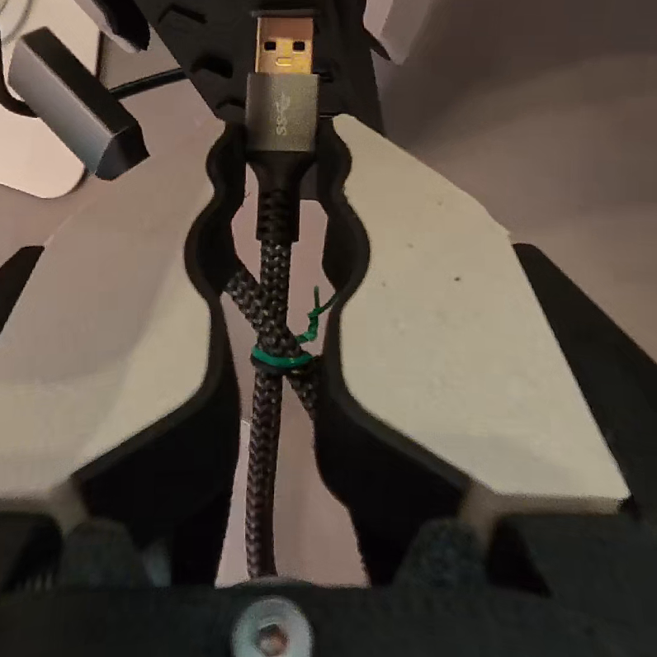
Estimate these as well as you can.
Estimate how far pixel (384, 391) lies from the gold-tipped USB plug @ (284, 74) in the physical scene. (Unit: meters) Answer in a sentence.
I'd say 0.080 m.

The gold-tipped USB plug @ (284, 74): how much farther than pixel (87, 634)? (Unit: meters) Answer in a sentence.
That's about 0.074 m.

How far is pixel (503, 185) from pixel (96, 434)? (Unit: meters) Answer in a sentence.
They're about 0.231 m apart.

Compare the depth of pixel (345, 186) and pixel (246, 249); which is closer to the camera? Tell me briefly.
Going with pixel (345, 186).

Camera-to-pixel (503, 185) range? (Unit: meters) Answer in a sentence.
I'd estimate 0.269 m.

